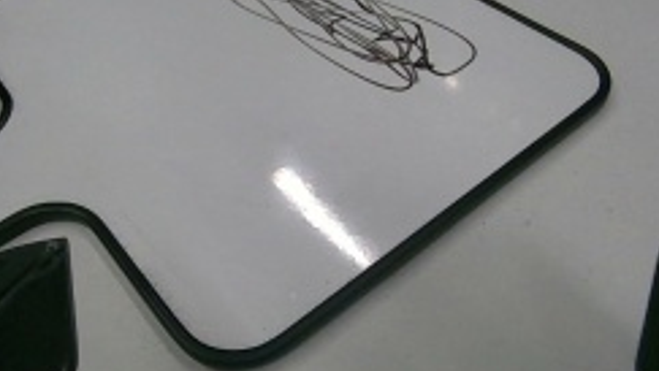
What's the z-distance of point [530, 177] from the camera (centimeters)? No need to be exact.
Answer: 18 centimeters
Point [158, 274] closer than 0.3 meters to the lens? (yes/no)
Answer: yes
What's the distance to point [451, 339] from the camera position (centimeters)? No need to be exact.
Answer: 15 centimeters
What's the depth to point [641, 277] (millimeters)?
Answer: 156 millimeters
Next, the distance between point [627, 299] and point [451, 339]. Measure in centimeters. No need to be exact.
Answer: 5 centimeters
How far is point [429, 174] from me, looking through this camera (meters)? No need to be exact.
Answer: 0.18 meters
